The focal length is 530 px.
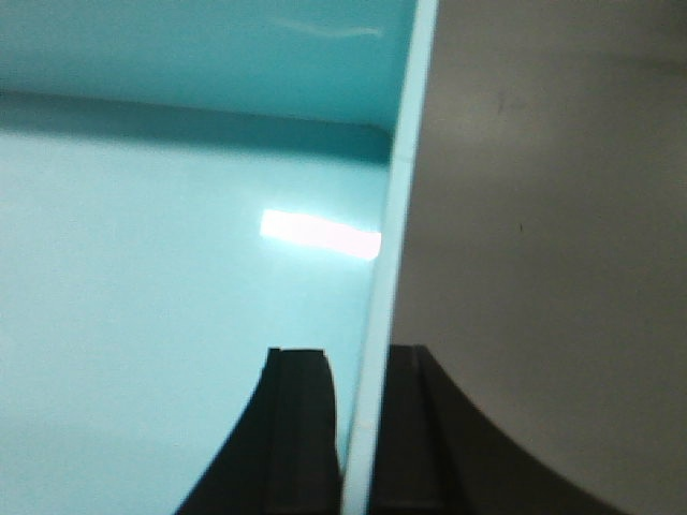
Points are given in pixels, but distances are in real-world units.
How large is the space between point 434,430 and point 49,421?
172 mm

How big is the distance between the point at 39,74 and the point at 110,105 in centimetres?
2.9

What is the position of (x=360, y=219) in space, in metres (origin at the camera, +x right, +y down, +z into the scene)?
(0.007, -0.008, 0.214)

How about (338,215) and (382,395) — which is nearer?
(382,395)

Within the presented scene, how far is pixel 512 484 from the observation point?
68mm

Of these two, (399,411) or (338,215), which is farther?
(338,215)

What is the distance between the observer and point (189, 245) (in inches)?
8.14

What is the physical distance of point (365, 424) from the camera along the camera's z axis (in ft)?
0.276

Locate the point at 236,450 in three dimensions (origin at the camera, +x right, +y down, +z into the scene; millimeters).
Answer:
(-16, 32, 80)

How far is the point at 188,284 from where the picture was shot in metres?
0.206

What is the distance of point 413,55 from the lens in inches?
4.94

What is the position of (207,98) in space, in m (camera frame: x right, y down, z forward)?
(-0.056, -0.059, 0.222)

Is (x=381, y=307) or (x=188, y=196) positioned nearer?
(x=381, y=307)

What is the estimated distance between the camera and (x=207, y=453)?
0.207 metres

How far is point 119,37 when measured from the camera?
20.6cm

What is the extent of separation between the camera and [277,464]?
77 mm

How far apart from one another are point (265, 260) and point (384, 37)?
0.307ft

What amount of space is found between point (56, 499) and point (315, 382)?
157 millimetres

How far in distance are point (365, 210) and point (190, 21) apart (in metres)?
0.095

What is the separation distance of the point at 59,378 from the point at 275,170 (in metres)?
0.114

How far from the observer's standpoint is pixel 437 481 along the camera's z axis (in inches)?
3.02
